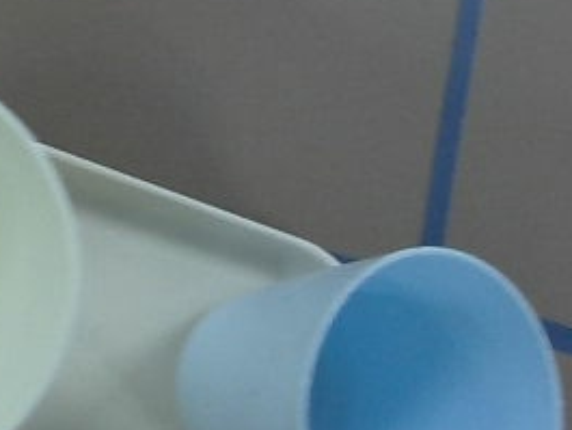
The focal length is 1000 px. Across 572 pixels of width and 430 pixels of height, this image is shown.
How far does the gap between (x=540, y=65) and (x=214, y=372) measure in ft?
0.620

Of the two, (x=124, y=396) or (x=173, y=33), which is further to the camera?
(x=173, y=33)

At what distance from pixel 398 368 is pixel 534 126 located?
128 mm

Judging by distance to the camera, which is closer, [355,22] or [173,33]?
[173,33]

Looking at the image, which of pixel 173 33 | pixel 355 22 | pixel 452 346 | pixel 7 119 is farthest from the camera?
pixel 355 22

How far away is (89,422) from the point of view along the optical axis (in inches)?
10.58

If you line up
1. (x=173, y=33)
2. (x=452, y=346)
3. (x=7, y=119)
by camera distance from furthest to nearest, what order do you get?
1. (x=173, y=33)
2. (x=452, y=346)
3. (x=7, y=119)

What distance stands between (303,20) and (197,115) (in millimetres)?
51

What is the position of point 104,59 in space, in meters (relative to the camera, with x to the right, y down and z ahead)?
(-0.052, -0.044, 0.282)

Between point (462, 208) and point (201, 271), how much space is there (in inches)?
4.19

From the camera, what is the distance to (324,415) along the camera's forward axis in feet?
0.993

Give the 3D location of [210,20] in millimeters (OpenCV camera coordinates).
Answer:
(-23, -59, 302)

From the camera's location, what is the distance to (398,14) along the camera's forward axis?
13.41 inches

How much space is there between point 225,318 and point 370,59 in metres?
0.111

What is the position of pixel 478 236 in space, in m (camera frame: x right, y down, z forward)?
(0.067, 0.007, 0.353)

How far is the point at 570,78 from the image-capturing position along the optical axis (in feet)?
1.256

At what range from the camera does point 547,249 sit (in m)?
0.369

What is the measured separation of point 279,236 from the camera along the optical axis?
0.293 meters

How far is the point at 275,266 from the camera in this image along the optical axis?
298 millimetres

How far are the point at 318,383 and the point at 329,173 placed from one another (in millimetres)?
66

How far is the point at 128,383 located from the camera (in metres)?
0.275

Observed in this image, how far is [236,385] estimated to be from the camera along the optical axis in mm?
243
